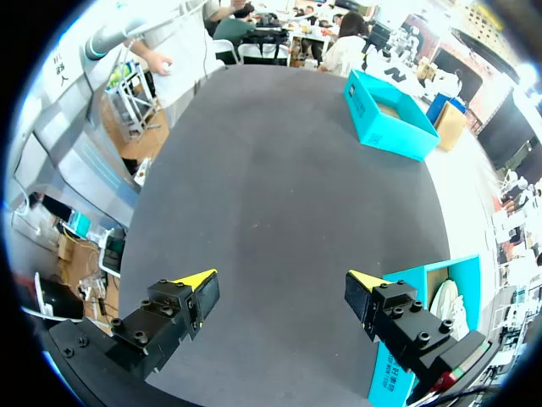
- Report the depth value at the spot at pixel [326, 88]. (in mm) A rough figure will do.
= 670
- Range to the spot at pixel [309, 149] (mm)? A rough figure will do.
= 486
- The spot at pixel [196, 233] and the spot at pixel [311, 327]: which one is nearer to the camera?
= spot at pixel [311, 327]
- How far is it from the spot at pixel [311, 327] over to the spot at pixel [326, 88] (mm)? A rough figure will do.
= 886
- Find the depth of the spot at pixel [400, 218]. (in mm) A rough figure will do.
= 423
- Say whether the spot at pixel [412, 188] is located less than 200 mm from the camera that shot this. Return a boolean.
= False
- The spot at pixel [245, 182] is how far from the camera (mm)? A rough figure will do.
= 422
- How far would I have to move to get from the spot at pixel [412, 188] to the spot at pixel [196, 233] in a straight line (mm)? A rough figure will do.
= 641
